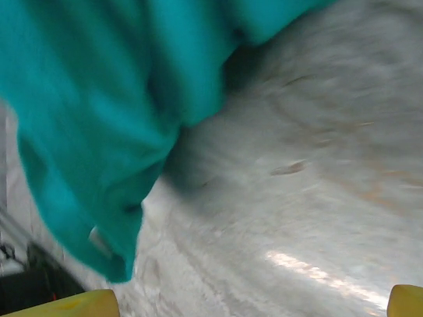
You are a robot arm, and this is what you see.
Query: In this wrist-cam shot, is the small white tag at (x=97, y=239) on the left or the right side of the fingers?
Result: left
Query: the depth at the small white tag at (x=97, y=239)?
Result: 18.3 centimetres
